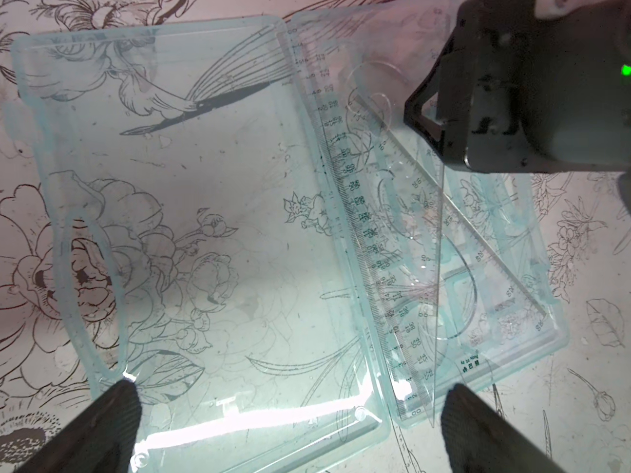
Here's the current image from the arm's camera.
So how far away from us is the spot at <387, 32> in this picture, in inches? Estimated at 9.2 inches.
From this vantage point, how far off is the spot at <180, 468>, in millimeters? It's about 180 millimeters away.
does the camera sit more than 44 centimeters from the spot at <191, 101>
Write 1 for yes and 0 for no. 0
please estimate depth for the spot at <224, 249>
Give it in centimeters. Looks like 19.2 centimeters.
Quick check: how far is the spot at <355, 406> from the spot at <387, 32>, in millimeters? 241 millimeters
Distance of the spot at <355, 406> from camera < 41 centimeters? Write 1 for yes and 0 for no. 1
